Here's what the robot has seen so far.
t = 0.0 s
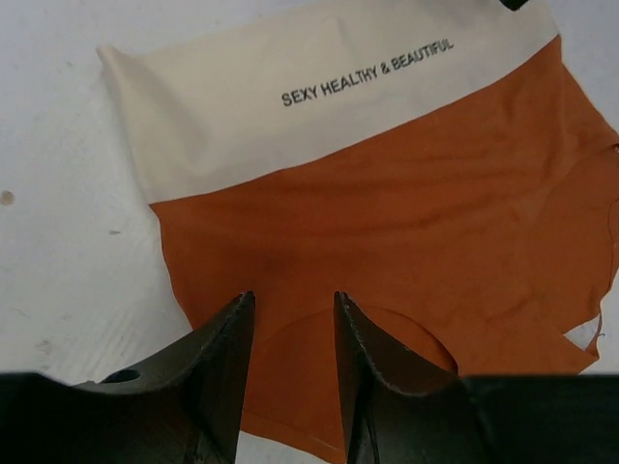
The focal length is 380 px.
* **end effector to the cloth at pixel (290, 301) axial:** 0.03 meters
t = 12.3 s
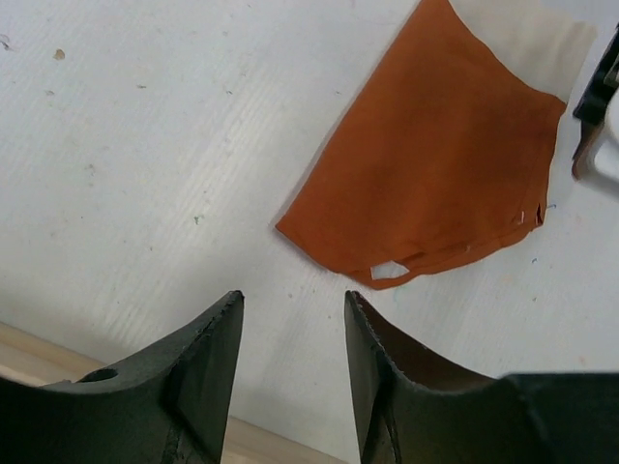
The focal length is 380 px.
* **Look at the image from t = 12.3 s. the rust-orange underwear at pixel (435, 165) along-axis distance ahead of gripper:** 0.14 meters
